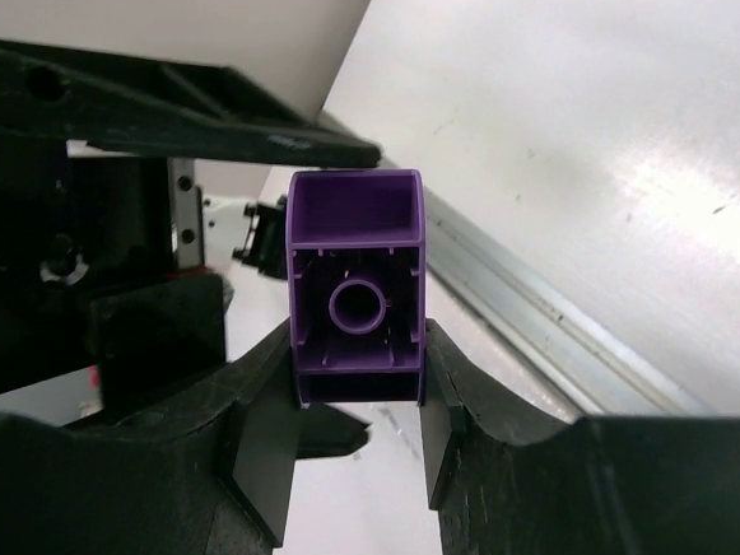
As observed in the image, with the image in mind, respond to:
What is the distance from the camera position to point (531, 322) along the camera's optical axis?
42.5cm

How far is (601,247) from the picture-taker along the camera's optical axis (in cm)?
38.0

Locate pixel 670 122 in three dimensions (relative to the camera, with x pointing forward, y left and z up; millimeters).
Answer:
(352, -218, 112)

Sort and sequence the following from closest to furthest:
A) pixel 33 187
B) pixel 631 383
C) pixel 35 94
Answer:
pixel 35 94
pixel 33 187
pixel 631 383

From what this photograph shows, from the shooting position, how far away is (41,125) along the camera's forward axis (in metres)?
0.12

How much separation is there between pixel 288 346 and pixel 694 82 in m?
0.37

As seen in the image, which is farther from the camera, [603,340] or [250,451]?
[603,340]

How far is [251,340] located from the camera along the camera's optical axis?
31.60 inches

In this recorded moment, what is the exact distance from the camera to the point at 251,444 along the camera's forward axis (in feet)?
0.28

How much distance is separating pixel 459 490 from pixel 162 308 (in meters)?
0.14

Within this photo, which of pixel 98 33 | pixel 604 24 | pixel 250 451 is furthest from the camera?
pixel 98 33

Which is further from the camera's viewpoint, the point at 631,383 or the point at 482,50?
the point at 482,50

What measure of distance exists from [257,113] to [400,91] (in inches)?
19.18

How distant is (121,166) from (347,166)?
9.0 cm

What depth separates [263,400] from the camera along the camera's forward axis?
92 mm

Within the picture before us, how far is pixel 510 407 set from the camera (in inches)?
3.23

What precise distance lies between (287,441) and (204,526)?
0.159 feet

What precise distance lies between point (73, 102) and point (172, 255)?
0.245 feet

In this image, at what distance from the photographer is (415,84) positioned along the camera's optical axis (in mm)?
584

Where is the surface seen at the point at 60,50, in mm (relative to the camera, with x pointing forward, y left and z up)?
(135, 84, 62)

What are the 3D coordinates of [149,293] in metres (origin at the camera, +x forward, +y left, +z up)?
(0.175, 0.077, -0.005)

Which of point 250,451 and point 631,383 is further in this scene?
point 631,383

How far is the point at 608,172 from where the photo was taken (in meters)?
0.38
